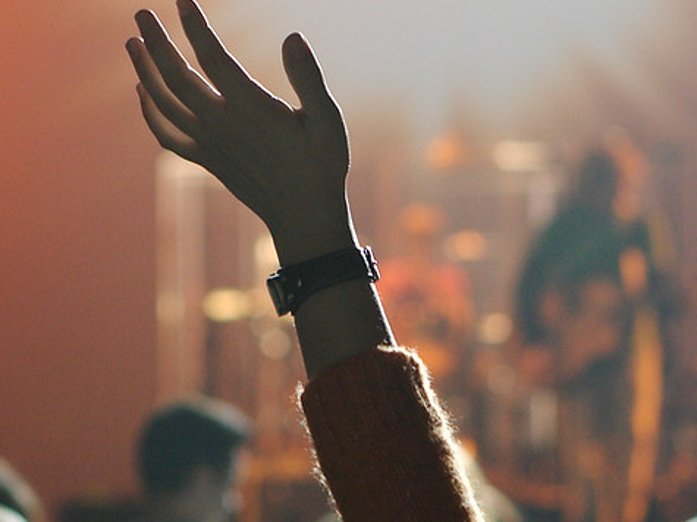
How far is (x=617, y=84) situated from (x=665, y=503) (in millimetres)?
4355

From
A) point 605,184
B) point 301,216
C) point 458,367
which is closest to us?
point 301,216

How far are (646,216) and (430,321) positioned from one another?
1732 millimetres

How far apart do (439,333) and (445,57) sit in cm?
297

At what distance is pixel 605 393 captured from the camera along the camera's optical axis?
722cm

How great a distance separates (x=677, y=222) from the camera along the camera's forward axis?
10831 mm

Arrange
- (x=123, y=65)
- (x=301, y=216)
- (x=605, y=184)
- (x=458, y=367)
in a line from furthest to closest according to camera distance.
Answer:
(x=123, y=65)
(x=458, y=367)
(x=605, y=184)
(x=301, y=216)

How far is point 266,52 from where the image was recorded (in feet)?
34.3

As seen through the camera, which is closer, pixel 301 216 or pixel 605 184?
pixel 301 216

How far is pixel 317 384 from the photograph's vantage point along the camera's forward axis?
3.39 feet

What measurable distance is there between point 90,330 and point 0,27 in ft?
7.19

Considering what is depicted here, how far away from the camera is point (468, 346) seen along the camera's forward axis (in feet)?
28.5

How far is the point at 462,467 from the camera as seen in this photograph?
1.05 meters

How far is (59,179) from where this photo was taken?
33.3ft

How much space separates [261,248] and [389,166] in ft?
3.82

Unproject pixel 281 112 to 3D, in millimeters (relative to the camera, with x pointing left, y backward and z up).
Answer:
(49, -1053, 108)

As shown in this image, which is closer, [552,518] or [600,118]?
[552,518]

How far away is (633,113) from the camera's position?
11.1 m

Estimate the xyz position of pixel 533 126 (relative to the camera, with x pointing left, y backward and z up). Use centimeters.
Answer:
(-140, -1111, 102)

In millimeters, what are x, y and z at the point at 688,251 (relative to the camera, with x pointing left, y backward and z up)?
(-2521, -10876, 69)

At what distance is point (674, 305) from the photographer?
24.5 ft

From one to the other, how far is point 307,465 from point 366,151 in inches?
132

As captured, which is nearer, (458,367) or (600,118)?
(458,367)
